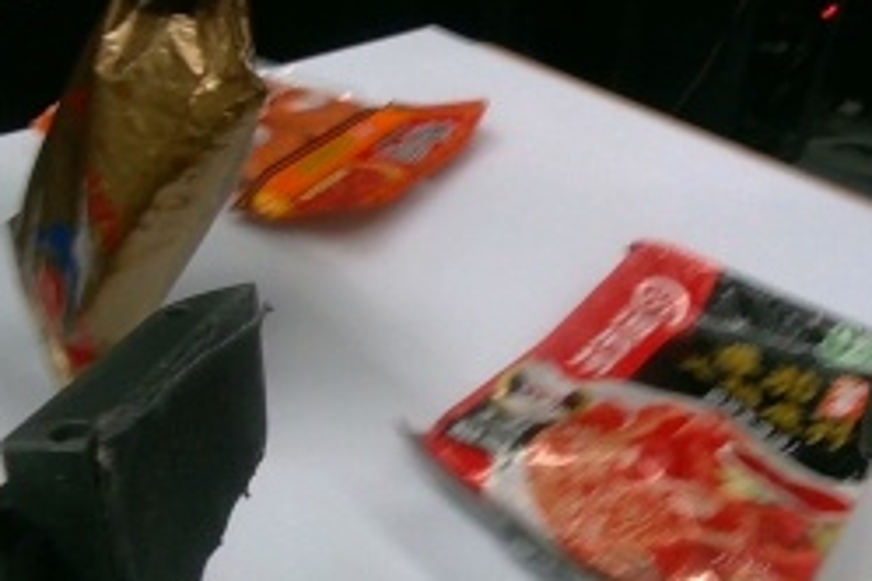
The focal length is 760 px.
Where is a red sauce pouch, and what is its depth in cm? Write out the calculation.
Pixel: (653, 449)
Endpoints: (500, 374), (843, 524)
Size in the image = √((843 - 500)² + (524 - 374)²) = 374 px
Actual size ≈ 13.9 cm
Distance from the camera = focal length × actual size / size in the image = 760 × 13.9 / 374 = 28.2 cm
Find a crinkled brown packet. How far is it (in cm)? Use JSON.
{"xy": [131, 180], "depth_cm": 24.8}
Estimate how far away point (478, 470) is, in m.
0.267
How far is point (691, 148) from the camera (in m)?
0.568
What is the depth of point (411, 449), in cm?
32.2
